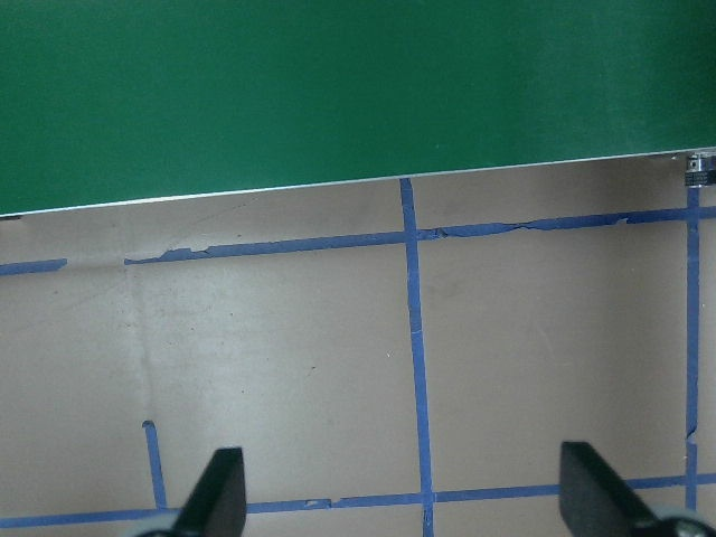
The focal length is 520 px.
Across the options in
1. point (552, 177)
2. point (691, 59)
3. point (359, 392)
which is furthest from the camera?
point (359, 392)

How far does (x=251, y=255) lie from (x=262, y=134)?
12.1 centimetres

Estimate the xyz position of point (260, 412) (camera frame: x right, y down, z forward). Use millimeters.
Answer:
(-90, 129, 469)

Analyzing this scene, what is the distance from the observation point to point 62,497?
483mm

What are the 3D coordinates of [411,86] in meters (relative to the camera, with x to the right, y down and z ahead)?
(0.035, -0.126, 0.359)

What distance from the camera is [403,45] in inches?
14.01

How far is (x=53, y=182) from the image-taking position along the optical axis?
0.373 meters

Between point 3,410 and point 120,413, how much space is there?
10.9 centimetres

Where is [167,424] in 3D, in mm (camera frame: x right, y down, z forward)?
(-175, 141, 472)

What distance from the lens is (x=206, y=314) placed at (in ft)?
1.502

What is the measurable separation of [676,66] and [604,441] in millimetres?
313

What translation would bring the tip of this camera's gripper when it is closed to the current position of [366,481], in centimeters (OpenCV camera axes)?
(-0.6, 13.7, 31.5)

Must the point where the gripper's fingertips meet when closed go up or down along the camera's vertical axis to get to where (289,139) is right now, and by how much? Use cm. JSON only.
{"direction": "up", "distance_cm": 14.9}

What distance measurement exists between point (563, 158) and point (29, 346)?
1.551ft

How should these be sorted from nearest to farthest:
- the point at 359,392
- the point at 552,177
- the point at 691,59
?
the point at 691,59
the point at 552,177
the point at 359,392

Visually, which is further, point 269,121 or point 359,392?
point 359,392

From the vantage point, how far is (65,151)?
370mm

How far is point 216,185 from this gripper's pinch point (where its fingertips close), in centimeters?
26.6

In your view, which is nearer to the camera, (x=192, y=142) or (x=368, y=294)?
(x=192, y=142)

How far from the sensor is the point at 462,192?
1.439 feet

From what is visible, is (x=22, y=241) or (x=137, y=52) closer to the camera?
(x=137, y=52)

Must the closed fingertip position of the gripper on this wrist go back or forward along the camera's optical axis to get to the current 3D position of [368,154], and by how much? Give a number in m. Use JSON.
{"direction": "forward", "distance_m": 0.205}

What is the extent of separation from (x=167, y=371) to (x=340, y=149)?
257mm

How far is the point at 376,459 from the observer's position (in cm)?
47.2

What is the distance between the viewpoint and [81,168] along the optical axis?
14.61 inches

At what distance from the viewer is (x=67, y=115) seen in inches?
14.45

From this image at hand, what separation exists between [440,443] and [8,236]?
1.385 ft
